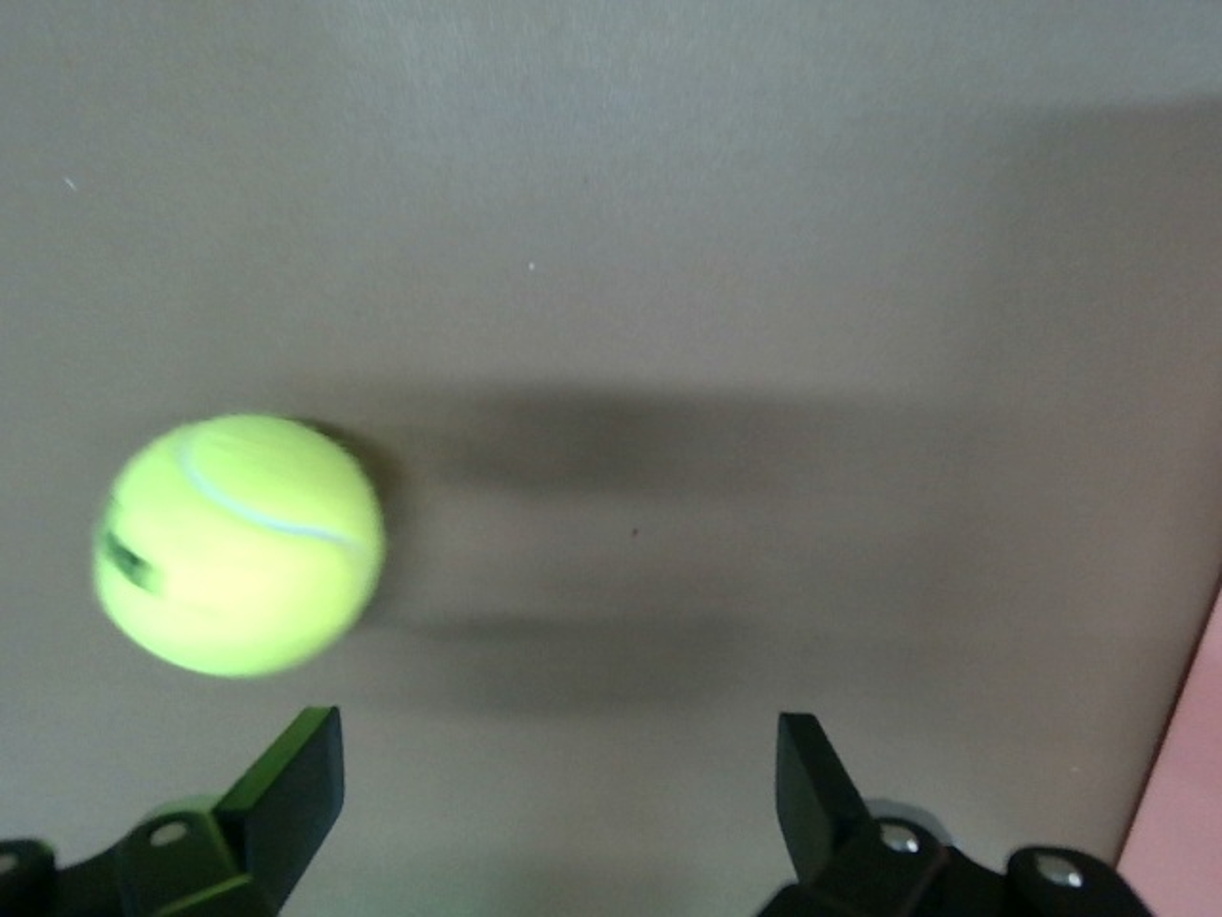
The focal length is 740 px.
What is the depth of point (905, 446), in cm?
22.0
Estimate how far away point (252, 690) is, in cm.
25.0
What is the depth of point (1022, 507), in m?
0.225
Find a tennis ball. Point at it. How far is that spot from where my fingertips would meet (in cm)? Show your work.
Where the fingertips would meet: at (567, 730), depth ≈ 16.4 cm
Tennis ball: at (239, 545), depth ≈ 17.2 cm
Forward = object depth - fingertip depth = 17.2 - 16.4 = 0.8 cm
Right of the fingertips ≈ -7.7 cm
Down from the fingertips ≈ -4.0 cm
Total distance = √(forward² + right² + down²) = √(0.8² + (-7.7)² + (-4.0)²) = 8.7 cm
